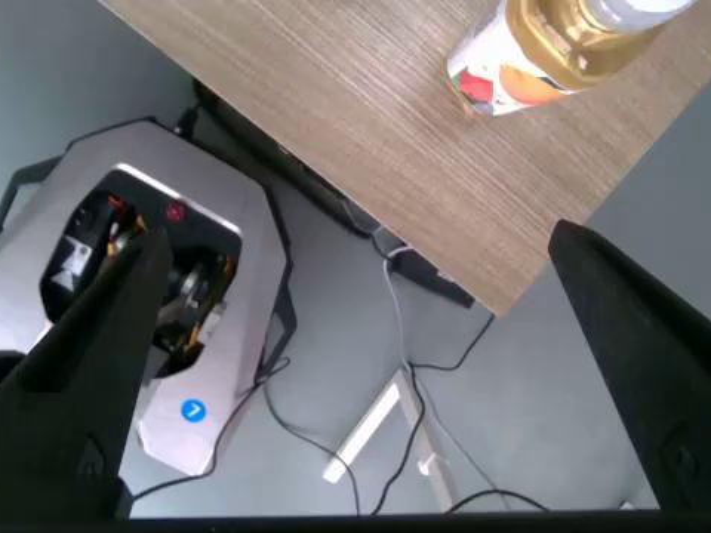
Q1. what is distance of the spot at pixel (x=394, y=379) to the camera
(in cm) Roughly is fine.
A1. 118 centimeters.

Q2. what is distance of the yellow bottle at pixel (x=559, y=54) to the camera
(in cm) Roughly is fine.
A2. 23 centimeters.

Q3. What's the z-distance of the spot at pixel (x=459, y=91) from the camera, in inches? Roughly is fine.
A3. 14 inches.

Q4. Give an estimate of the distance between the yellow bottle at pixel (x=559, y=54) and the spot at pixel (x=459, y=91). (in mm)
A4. 115 millimeters.

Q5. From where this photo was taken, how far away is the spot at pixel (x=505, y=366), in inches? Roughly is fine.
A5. 49 inches.

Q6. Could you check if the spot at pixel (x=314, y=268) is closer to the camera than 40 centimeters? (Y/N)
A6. N.

